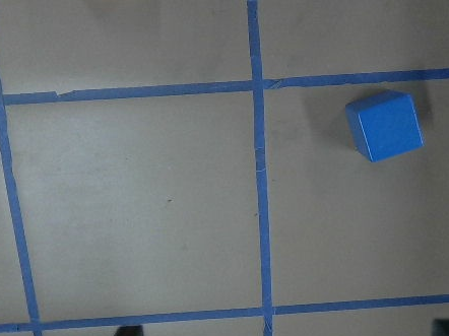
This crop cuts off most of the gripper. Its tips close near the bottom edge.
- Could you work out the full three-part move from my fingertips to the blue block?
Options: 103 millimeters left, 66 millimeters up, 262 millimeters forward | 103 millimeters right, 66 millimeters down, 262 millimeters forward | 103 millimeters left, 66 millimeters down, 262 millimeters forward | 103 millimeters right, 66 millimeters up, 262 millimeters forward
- 103 millimeters right, 66 millimeters up, 262 millimeters forward
